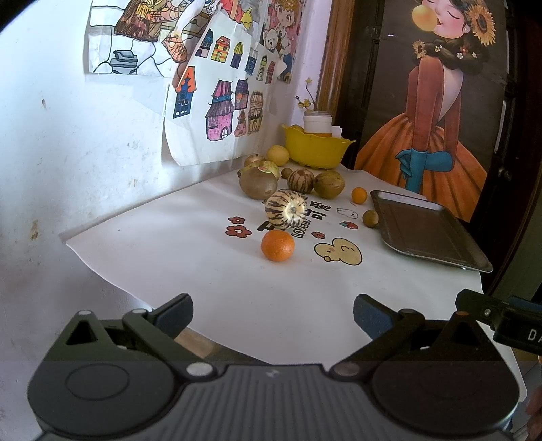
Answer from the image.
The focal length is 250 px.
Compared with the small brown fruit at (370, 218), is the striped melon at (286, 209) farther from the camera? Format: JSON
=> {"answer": false}
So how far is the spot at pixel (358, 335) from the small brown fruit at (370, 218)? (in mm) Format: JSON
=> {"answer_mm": 241}
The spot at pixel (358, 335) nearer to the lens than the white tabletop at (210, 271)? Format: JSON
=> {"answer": true}
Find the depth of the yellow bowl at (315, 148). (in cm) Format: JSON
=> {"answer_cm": 63.3}
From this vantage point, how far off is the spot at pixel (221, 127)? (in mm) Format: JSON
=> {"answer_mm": 423}
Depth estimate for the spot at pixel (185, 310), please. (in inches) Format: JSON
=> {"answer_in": 4.7}
